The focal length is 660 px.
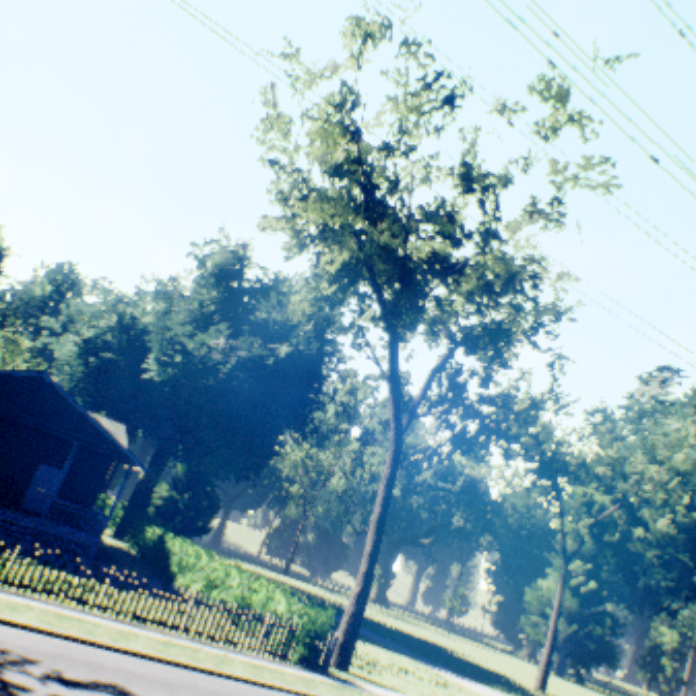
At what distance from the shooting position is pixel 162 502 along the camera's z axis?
2167 inches

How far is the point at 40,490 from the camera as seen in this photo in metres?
32.3

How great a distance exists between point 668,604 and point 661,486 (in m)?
29.8

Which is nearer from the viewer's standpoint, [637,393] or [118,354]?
[118,354]

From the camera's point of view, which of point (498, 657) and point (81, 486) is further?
point (498, 657)

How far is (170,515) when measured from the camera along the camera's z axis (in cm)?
5527

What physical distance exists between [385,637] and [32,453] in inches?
982

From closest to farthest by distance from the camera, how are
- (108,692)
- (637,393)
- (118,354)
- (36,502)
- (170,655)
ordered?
(108,692) → (170,655) → (36,502) → (118,354) → (637,393)

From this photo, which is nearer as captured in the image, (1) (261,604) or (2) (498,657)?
(1) (261,604)

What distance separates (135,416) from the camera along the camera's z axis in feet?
153

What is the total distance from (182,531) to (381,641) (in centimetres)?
2325

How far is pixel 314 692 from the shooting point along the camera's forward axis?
56.6ft

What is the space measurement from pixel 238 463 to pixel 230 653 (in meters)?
26.6

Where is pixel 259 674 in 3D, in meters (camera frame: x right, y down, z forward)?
(-2.28, 8.52, 17.17)

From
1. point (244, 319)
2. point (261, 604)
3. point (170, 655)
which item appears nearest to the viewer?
point (170, 655)

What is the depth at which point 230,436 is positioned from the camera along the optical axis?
4429cm

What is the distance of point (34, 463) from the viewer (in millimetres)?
32329

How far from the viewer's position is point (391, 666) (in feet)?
95.9

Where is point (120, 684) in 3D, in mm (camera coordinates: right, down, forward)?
(-4249, 6353, 12465)

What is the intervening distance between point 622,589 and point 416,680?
5723 centimetres

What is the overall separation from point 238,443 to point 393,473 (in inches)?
834

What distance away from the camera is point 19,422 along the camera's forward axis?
2844cm

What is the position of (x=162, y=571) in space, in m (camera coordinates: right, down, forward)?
(-9.97, 12.11, 35.77)
